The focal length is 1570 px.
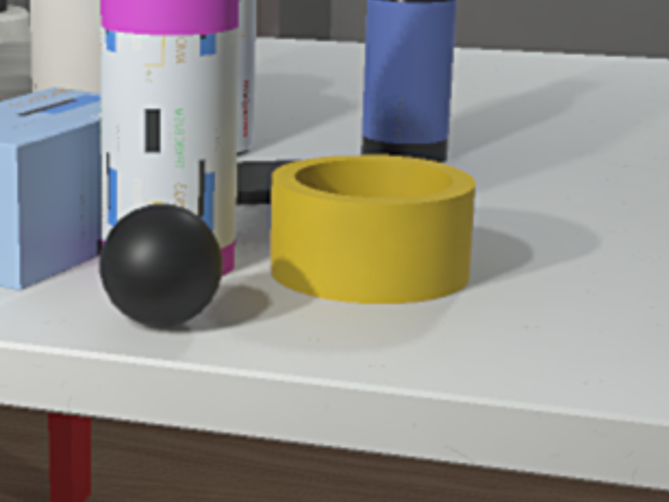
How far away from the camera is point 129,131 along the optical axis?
73.3 centimetres

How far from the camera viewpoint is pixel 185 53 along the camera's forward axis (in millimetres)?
720

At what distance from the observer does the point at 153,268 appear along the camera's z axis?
0.662 m

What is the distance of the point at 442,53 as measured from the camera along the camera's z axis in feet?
3.227

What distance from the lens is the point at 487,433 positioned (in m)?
0.630

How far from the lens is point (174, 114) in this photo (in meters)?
0.727

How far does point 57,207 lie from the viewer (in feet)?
2.464

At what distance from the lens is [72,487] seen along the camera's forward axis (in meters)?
2.494
